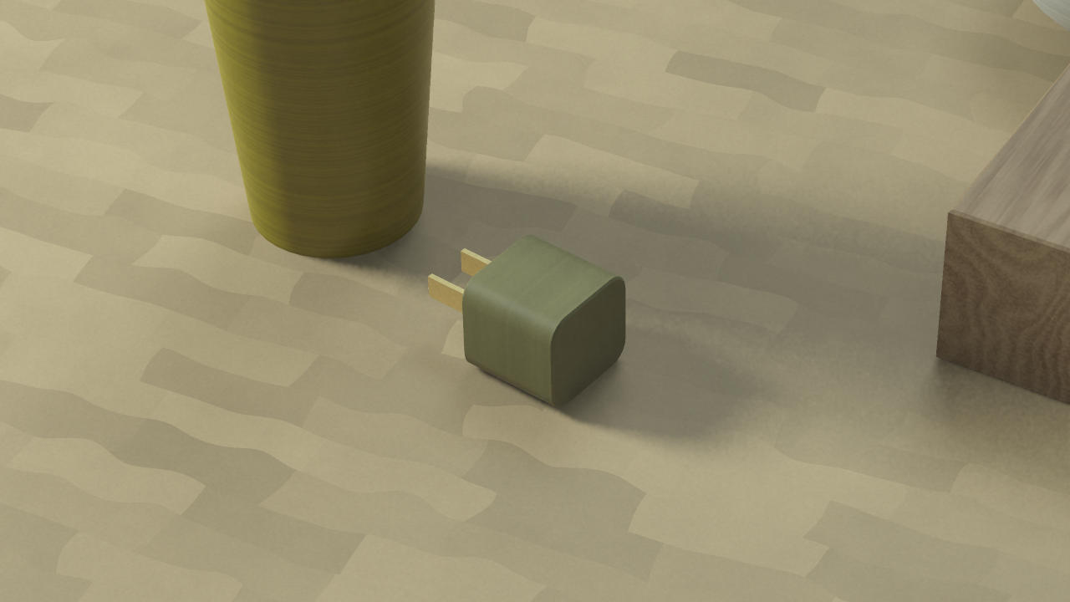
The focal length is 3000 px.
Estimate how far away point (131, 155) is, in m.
0.812
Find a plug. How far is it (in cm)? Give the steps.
Pixel: (538, 318)
Endpoints: (468, 281), (618, 357)
Span in the image = √((618 - 468)² + (357 - 281)²) = 168 px
True span ≈ 4.3 cm
Distance = focal length × true span / span in the image = 3000 × 4.3 / 168 = 76.8 cm
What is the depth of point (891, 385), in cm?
73.2
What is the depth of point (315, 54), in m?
0.727
